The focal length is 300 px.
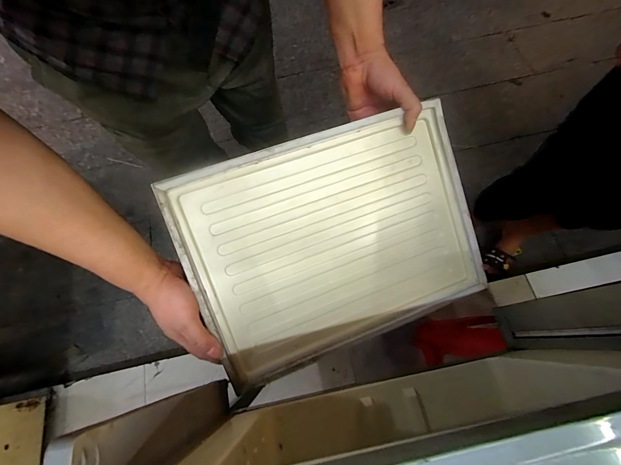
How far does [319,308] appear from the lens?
448 mm

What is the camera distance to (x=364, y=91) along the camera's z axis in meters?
0.431

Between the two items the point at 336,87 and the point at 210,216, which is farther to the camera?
the point at 336,87

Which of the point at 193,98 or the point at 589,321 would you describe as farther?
the point at 193,98

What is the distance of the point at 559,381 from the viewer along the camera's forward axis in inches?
12.26

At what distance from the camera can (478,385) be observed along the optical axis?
393 millimetres

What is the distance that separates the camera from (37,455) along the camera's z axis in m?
0.727

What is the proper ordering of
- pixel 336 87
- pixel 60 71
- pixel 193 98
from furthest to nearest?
1. pixel 336 87
2. pixel 193 98
3. pixel 60 71

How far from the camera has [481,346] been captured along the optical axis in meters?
0.700

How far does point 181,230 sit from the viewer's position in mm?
385

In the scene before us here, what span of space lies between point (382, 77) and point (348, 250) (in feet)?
0.818

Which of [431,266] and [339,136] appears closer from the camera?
[339,136]

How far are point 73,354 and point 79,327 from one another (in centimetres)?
9.2

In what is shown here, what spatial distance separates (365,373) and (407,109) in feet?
2.419

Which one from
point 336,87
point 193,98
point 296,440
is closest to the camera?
point 296,440

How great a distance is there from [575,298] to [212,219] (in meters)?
0.447

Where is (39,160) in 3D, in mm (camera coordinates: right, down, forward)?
(-260, -69, 286)

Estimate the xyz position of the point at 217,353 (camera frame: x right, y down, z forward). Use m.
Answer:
(-0.123, 0.161, 0.395)

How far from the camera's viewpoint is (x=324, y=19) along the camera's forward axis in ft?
5.180

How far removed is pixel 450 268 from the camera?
0.478m

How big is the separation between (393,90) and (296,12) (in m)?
1.477

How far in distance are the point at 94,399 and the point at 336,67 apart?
1.608 m

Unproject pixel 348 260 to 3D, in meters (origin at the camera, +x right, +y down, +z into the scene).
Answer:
(0.059, 0.043, 0.456)
